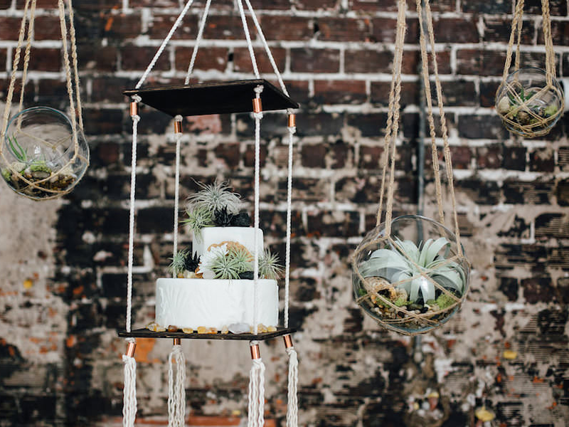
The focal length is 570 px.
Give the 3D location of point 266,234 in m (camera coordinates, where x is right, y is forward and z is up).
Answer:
(-0.05, 1.58, -0.06)

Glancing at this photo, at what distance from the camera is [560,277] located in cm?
159

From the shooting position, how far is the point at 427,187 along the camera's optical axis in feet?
5.23

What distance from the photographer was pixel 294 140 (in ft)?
5.25

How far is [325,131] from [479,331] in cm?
69

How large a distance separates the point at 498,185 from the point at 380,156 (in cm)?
34

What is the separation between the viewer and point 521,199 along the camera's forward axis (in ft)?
5.25

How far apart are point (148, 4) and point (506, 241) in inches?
47.5

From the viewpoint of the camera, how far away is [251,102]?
1158 millimetres

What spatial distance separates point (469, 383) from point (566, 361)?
27 centimetres

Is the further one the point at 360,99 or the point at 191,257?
the point at 360,99

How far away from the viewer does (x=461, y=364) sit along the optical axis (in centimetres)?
156

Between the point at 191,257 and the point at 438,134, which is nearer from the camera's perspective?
the point at 191,257

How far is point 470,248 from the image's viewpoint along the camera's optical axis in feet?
5.21

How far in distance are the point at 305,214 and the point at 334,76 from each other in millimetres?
397

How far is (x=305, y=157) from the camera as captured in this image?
1594 mm

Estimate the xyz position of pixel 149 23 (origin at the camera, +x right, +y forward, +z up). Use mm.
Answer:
(-383, 1610, 538)

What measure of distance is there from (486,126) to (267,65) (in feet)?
2.09

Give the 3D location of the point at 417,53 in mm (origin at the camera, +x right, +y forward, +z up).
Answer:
(374, 1619, 451)

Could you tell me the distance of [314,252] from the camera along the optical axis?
1.58 m

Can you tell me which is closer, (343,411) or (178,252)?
(178,252)
